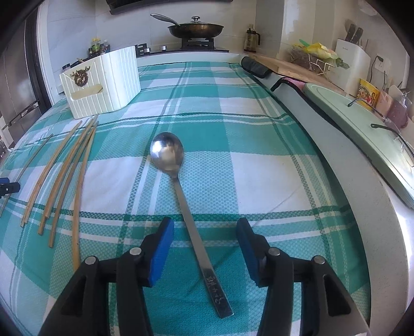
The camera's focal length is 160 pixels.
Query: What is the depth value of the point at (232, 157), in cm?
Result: 17.0 cm or so.
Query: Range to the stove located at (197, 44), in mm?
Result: The depth is 634 mm.
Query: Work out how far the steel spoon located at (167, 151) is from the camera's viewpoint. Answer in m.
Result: Roughly 0.151 m from the viewpoint.
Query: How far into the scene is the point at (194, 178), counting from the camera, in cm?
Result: Somewhere near 15.1 cm.
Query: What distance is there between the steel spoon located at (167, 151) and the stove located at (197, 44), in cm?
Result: Straight line: 85.4 cm.
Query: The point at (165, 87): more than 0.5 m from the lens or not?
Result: no
